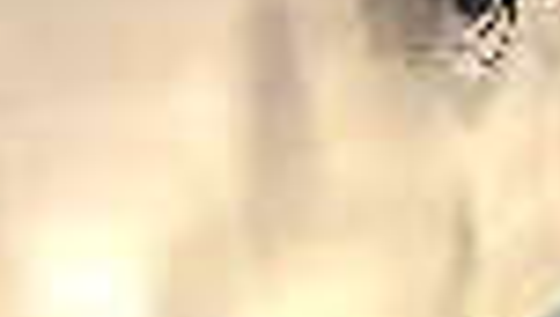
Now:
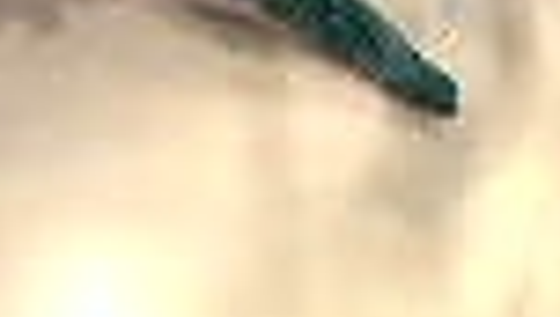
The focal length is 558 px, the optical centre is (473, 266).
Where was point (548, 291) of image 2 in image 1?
[559, 236]
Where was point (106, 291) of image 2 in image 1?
[113, 251]
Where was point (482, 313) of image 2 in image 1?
[494, 259]
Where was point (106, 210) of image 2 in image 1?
[108, 168]
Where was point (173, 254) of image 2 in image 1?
[179, 209]
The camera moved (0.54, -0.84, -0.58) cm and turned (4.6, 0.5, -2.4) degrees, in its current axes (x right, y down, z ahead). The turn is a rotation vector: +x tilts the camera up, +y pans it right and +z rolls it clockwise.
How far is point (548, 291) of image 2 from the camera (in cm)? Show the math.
In image 1: (559, 236)
Lens distortion: small
Without the rotation = (559, 236) rotated by (-4.6, -0.5, 2.4) degrees = (554, 284)
Parallax in y = 284 - 291 = -7 px, too small to triangulate
Depth ≈ 60.9 cm
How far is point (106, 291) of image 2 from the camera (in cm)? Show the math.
In image 1: (113, 251)
Lens distortion: too large to triangulate
Depth ≈ 26.3 cm
